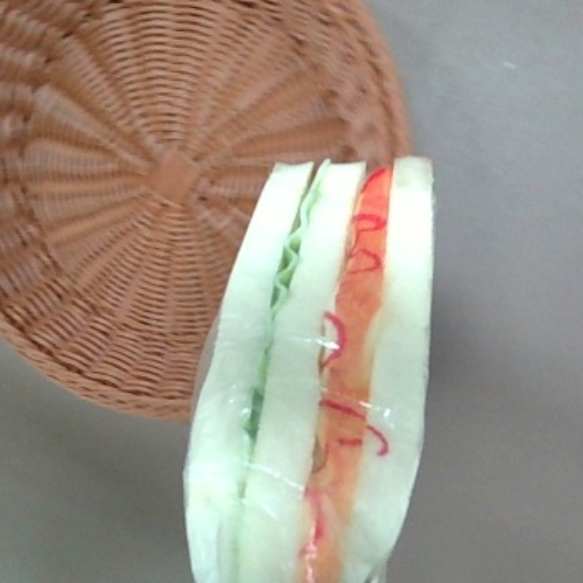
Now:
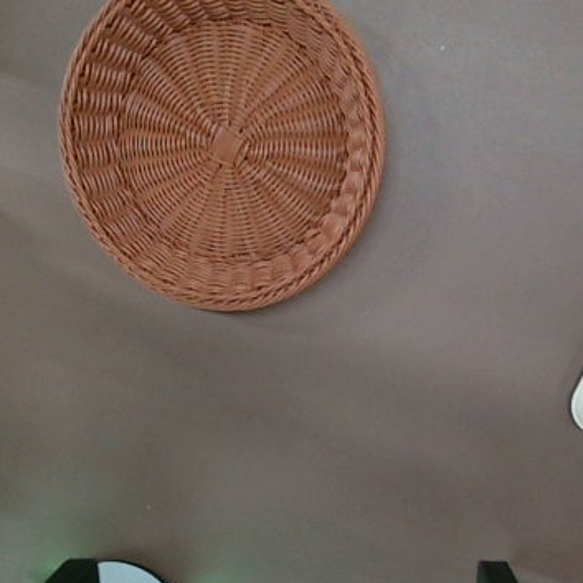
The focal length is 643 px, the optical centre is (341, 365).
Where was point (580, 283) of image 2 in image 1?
out of view
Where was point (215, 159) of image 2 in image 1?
[158, 196]
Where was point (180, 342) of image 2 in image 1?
[98, 438]
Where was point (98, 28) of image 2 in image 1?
out of view
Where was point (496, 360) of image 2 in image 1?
[536, 515]
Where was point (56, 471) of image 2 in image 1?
out of view
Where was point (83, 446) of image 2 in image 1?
out of view
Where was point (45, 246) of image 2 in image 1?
out of view
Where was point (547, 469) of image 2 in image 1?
out of view
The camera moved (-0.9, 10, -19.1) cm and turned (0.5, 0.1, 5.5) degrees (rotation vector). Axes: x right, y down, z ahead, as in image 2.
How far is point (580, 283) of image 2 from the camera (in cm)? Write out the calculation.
In image 1: out of view, so can't triangulate
Estimated depth ≈ 61.0 cm
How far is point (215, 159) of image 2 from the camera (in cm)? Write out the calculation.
In image 1: (158, 196)
Lens distortion: small
With the camera's turn undone = (158, 196) rotated by (-0.5, -0.1, -5.5) degrees = (142, 220)
Shift in x = 142 - 215 = -73 px
Pixels from centre = 142 - 341 = -199 px
Depth = (focal length * move right - pixels from centre * move ahead) / shift = (643 * (-0.9) - (-199) * (-19.1)) / (-73) = (-578.7 - 3800.9) / (-73) = -4379.6 / (-73) = 60.0 cm
